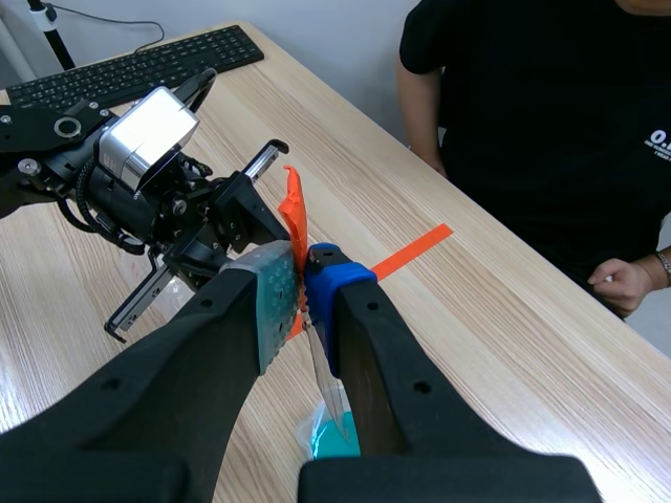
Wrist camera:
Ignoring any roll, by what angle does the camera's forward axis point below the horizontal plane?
approximately 55 deg
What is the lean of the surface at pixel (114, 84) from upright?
approximately 88 deg
